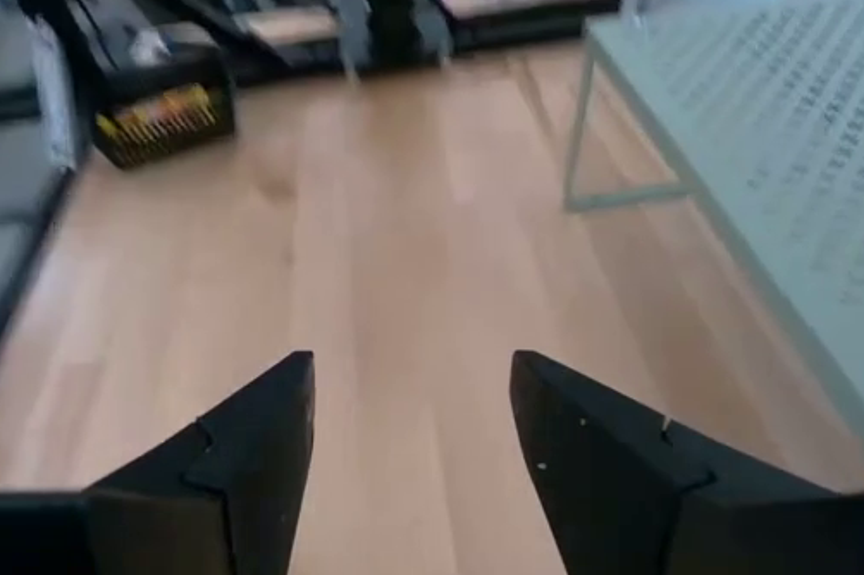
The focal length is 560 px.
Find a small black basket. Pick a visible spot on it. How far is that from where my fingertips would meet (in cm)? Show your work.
Where the fingertips would meet: at (422, 377), depth ≈ 10.9 cm
Small black basket: at (172, 111), depth ≈ 56.7 cm
Ahead = object depth - fingertip depth = 56.7 - 10.9 = 45.8 cm
Right of the fingertips ≈ -20.8 cm
Down from the fingertips ≈ -19.2 cm
Straight-line distance = √(ahead² + right² + down²) = √(45.8² + (-20.8)² + (-19.2)²) = 53.8 cm
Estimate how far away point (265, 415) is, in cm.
7.5
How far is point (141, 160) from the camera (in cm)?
57.4
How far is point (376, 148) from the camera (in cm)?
54.7
